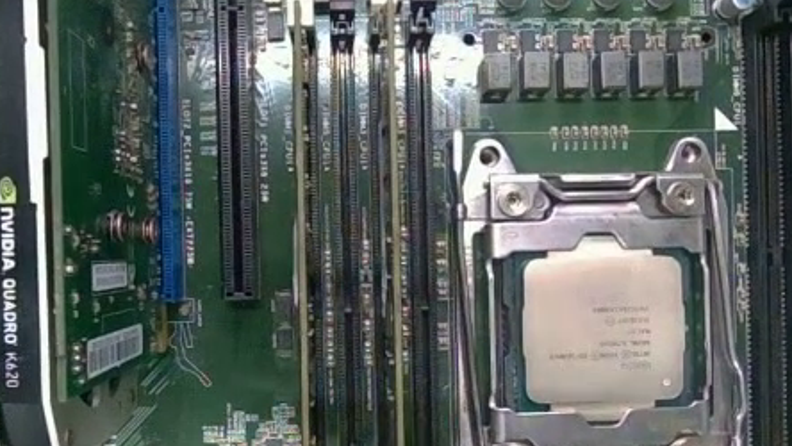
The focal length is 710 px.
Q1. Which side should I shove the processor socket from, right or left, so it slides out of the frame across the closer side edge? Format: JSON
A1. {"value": "left"}

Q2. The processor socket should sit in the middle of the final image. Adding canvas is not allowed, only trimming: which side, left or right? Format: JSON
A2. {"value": "left"}

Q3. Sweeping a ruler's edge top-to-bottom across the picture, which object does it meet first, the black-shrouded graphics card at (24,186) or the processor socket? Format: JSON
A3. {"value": "the black-shrouded graphics card"}

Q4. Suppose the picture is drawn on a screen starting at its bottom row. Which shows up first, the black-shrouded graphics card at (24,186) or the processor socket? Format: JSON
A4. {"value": "the processor socket"}

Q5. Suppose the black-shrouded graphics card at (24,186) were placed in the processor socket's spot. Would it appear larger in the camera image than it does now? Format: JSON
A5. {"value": "no"}

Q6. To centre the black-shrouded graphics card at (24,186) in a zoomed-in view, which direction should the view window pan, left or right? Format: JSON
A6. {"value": "left"}

